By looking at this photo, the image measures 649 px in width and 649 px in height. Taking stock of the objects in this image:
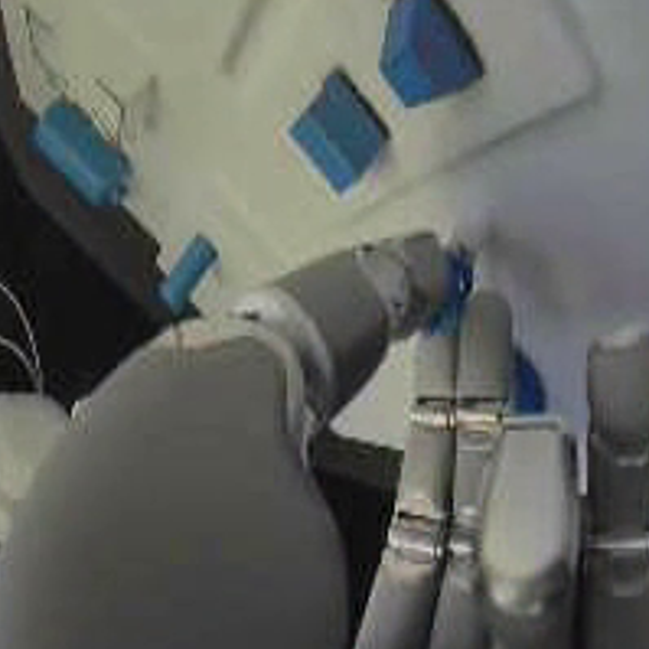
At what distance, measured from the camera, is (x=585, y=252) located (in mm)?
113

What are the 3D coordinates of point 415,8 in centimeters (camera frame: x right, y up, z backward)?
(1.9, 5.4, -8.6)

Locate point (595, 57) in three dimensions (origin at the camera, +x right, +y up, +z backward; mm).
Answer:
(56, 48, -79)

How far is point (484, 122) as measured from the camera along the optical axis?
10.2 cm

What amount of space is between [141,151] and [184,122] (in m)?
0.067

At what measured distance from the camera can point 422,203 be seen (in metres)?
0.144

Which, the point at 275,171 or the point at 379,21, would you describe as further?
the point at 275,171

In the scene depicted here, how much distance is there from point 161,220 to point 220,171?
0.119m

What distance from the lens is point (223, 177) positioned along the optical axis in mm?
211

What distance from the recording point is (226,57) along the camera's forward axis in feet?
0.475

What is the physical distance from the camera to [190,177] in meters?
0.233

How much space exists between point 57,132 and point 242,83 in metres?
0.169

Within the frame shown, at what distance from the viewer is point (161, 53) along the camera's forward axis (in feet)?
0.555

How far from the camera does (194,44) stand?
14.9 cm

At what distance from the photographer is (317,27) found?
0.116 m

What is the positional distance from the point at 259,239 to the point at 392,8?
14.7cm

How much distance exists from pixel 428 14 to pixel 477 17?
0.010 meters

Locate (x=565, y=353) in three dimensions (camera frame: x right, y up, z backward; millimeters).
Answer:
(85, -6, -143)

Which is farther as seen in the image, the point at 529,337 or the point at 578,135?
the point at 529,337

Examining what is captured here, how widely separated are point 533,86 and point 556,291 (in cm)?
6.0

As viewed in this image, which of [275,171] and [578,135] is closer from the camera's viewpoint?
[578,135]
